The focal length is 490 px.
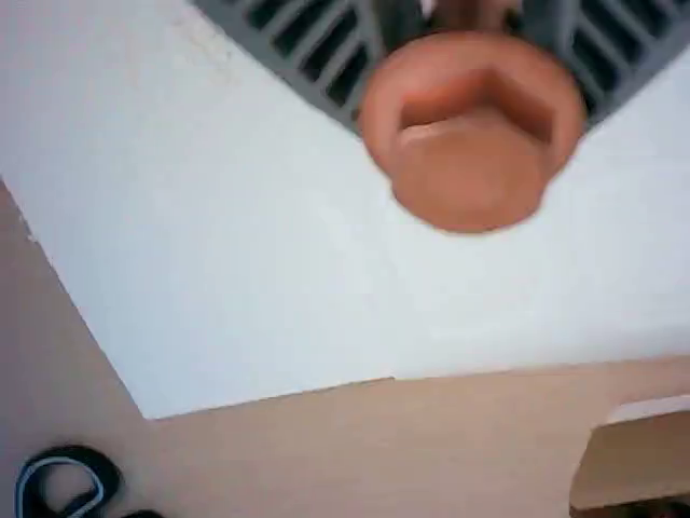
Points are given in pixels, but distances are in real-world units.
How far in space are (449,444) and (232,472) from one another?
4.72 inches

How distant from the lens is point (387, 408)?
272 mm

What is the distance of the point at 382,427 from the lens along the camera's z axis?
0.27 meters

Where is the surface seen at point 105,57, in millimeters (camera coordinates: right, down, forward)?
(-113, -95, 230)

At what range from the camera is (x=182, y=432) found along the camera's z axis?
0.27m

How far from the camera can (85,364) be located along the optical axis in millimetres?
267

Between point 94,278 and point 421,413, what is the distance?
192 millimetres

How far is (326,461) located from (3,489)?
0.522ft

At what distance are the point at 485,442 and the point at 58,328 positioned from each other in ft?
0.80

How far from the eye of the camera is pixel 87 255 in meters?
0.26

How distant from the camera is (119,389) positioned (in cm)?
26.7

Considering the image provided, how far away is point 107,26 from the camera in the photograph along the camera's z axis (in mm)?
225

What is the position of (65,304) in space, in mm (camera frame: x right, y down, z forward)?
(-153, 25, 269)

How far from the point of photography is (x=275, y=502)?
10.38 inches

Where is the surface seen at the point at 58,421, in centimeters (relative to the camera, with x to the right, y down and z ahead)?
(-14.7, 8.3, 25.2)

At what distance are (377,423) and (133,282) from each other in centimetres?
15.5

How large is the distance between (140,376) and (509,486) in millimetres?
214

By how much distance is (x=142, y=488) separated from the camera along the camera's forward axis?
0.25 m
